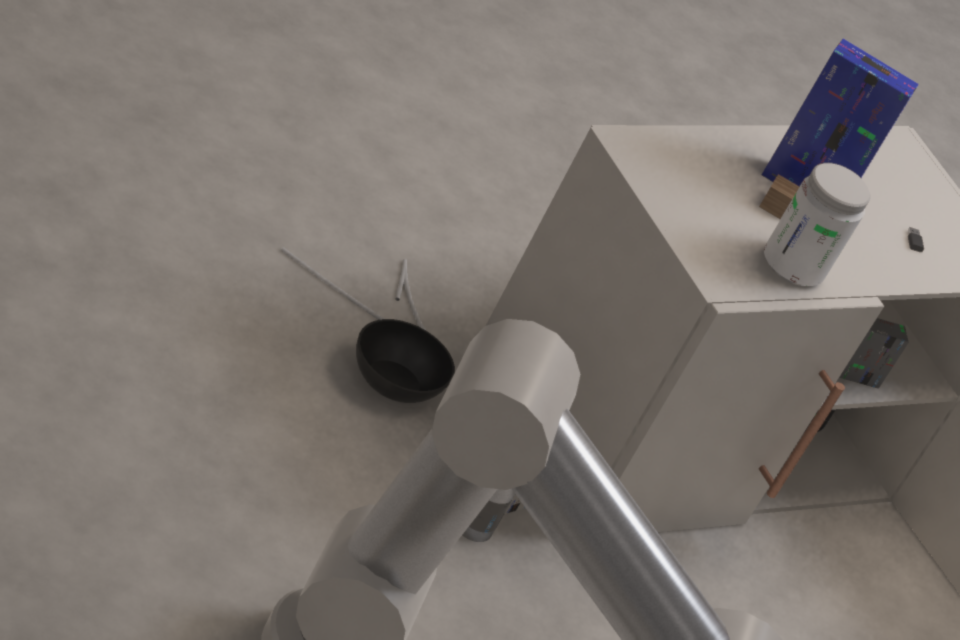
how far away is the bowl at pixel (403, 361) from the camera in this shot 3.27 metres
Report the depth value at the point at (683, 110). 3.88 metres
How far apart, point to point, are the bowl at pixel (403, 361) and the block at pixel (779, 196)? 0.45 metres
Is the point at (342, 625) located more distant from the camera compared to the point at (253, 188)? nope
What is the depth value of the point at (843, 152)? 3.14 metres
Tell me the distance from the viewpoint to the block at pixel (779, 196). 3.13 metres
Measure the straight-line distance from the box at pixel (842, 116) to the point at (253, 188). 0.70 metres
